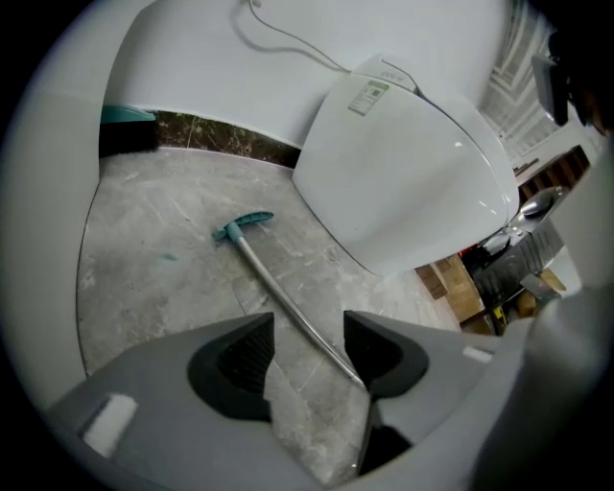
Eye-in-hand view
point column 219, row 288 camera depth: 6.4 inches
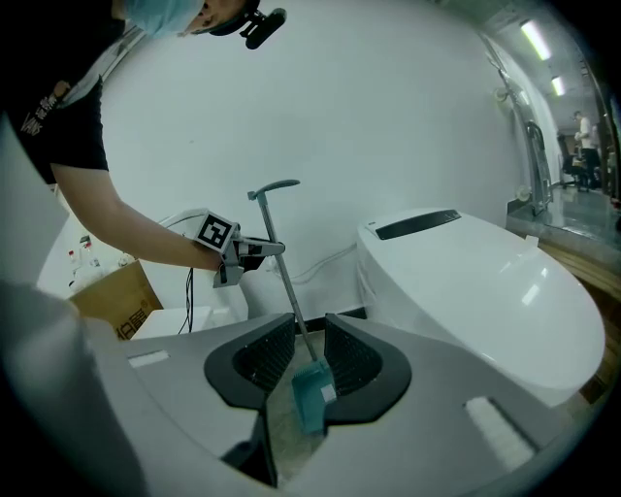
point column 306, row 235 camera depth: 22.1 inches
